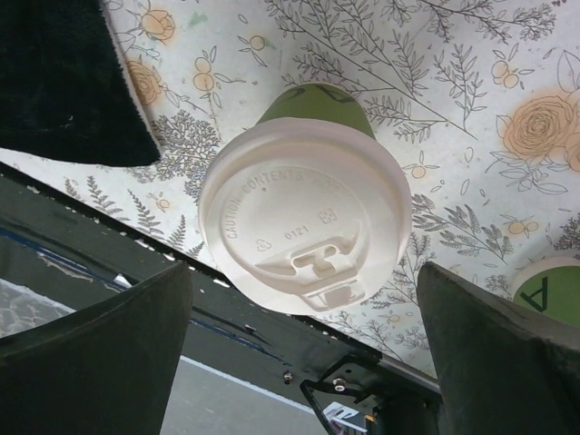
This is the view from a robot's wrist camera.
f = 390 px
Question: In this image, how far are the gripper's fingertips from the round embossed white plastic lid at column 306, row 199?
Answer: I estimate 2.7 cm.

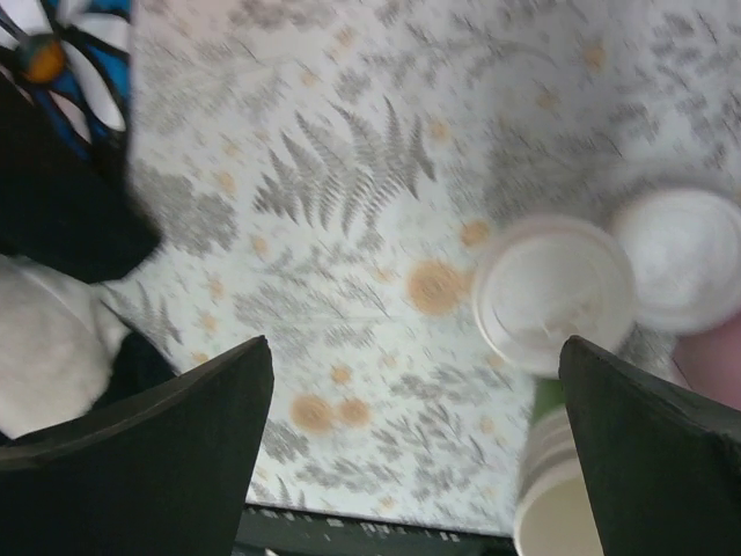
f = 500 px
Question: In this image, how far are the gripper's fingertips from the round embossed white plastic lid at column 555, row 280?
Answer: I estimate 14.0 cm.

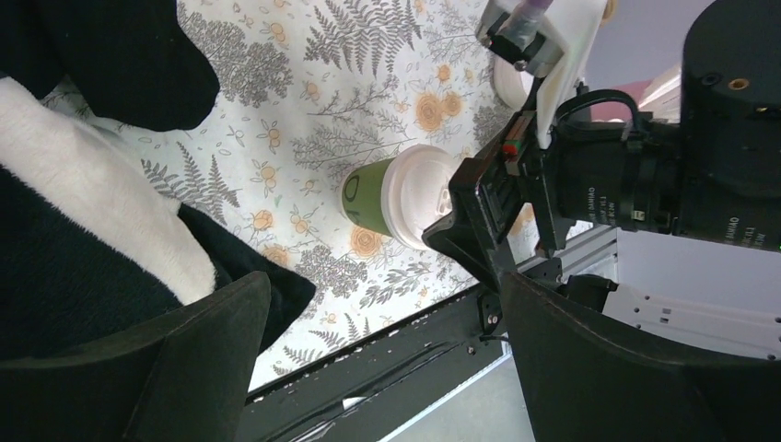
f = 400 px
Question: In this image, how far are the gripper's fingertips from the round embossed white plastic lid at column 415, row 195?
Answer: I estimate 18.1 cm.

